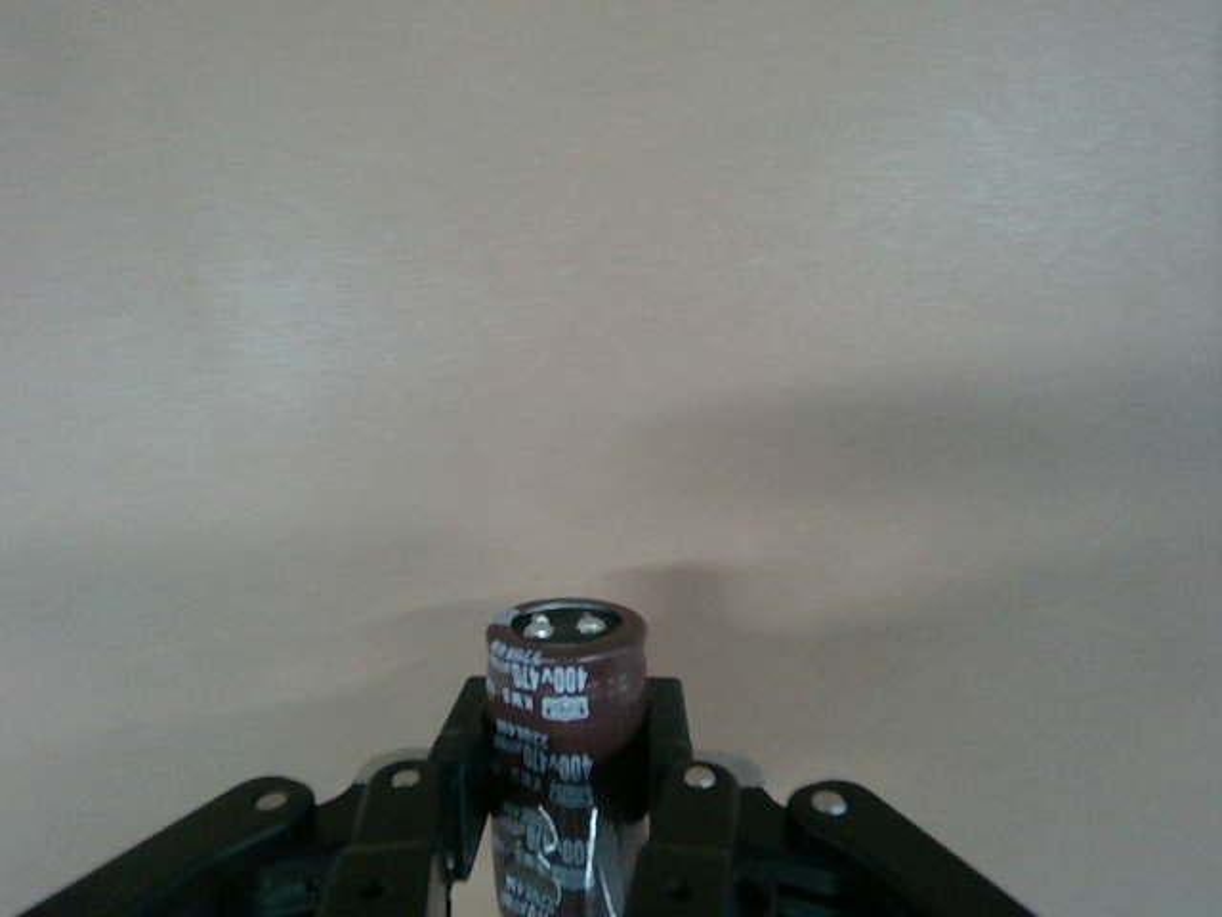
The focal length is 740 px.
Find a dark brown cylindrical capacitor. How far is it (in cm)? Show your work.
Location: (566, 658)
Edge pixels: (493, 758), (623, 758)
Apparent size = 623 - 493 = 130 px
Actual size ~ 2.4 cm
Distance = focal length * actual size / apparent size = 740 * 2.4 / 130 = 13.7 cm
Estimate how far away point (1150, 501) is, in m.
0.195
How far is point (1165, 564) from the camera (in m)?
0.197
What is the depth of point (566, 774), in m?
0.127
